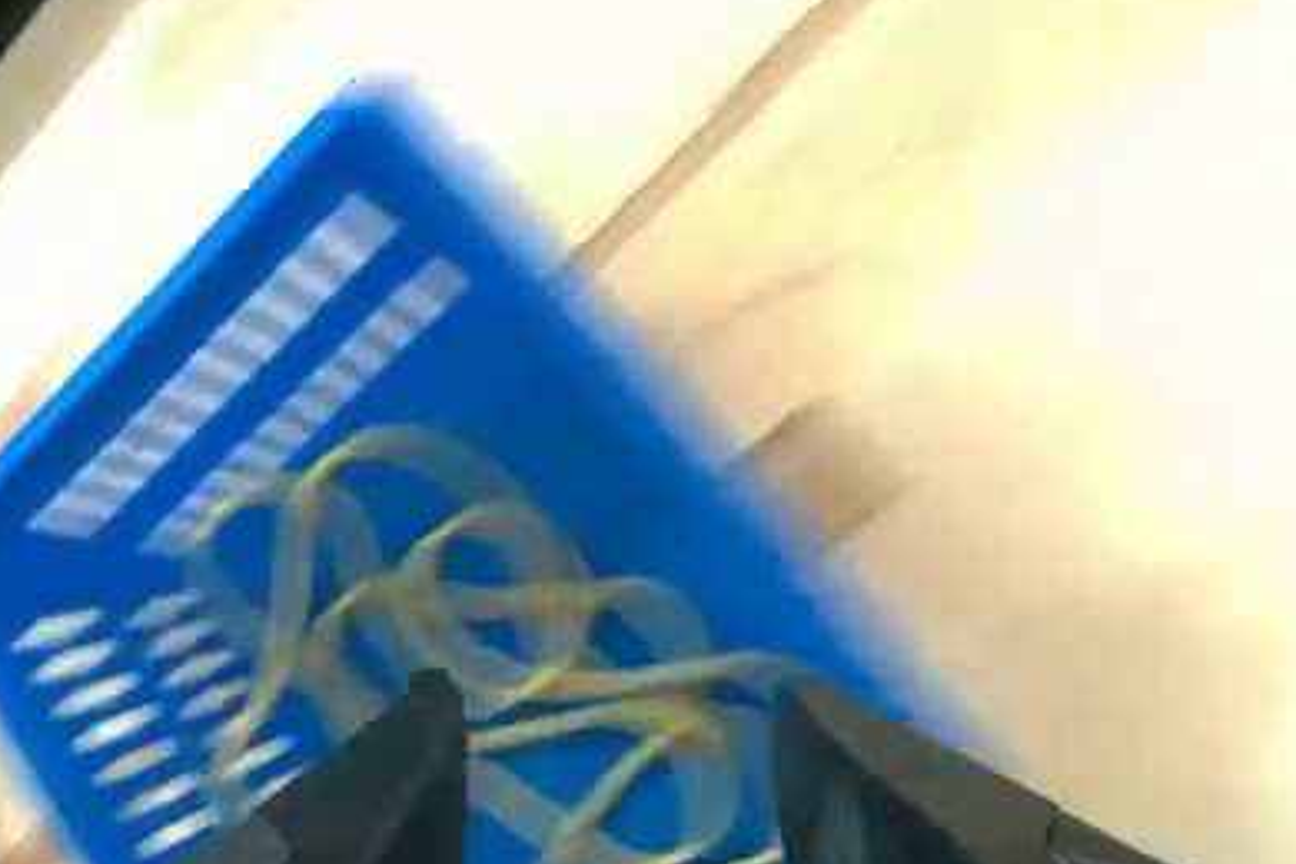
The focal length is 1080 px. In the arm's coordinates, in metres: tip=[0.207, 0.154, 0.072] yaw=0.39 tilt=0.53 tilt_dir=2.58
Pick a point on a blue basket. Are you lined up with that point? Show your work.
Blue basket: pixel (357, 310)
Going straight down, the gripper lands at: (735, 675)
Gap right in the image ≈ -0.058 m
Gap up in the image ≈ 0.062 m
Image right, in the arm's axes = (cos(yaw), sin(yaw)) = (cos(0.39), sin(0.39)) = (0.925, 0.380)
Image up, in the arm's axes = (-sin(yaw), cos(yaw)) = (-0.380, 0.925)
Move = gap right × image right + gap up × image up = -0.058 × (0.925, 0.380) + 0.062 × (-0.380, 0.925) = (-0.077, 0.035) m
Target = tip + move = (0.207, 0.154) + (-0.077, 0.035) = (0.130, 0.189) m
Distance to move = √((-0.077)² + 0.035²) = 0.085 m
Lined up (within 0.02 m)? 0.085 ≥ 0.02, so no
